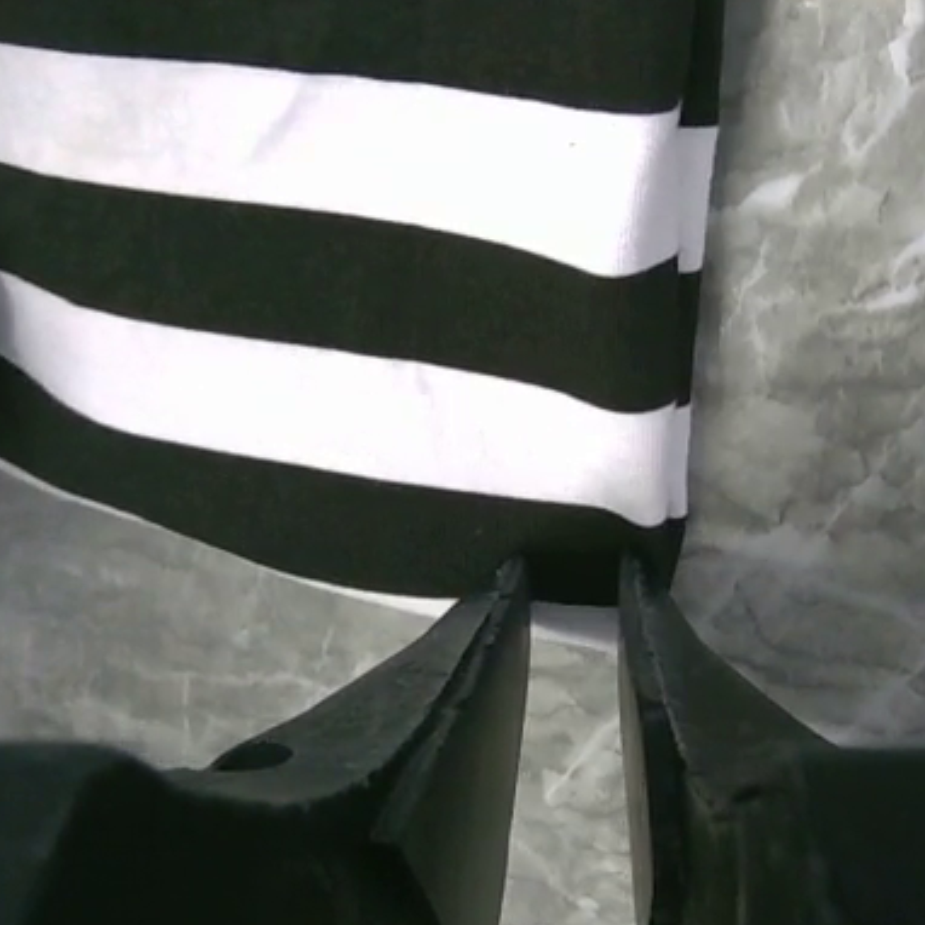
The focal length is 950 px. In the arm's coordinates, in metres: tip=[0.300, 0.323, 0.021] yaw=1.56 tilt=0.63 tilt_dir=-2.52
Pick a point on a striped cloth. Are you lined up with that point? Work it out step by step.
Striped cloth: pixel (313, 187)
Spot straight below the gripper: (571, 585)
Offset right in the image: about -0.037 m
Offset up in the image: about 0.060 m
Image right, in the arm's axes = (cos(yaw), sin(yaw)) = (cos(1.56), sin(1.56)) = (0.011, 1.000)
Image up, in the arm's axes = (-sin(yaw), cos(yaw)) = (-1.000, 0.011)
Move = offset right * image right + offset up * image up = -0.037 * (0.011, 1.000) + 0.060 * (-1.000, 0.011) = (-0.060, -0.036) m
New position = tip + move = (0.300, 0.323) + (-0.060, -0.036) = (0.240, 0.287) m
Length of the move = sqrt((-0.060)^2 + (-0.036)^2) = 0.070 m
Lined up (within 0.02 m)? 0.070 >= 0.02, so no
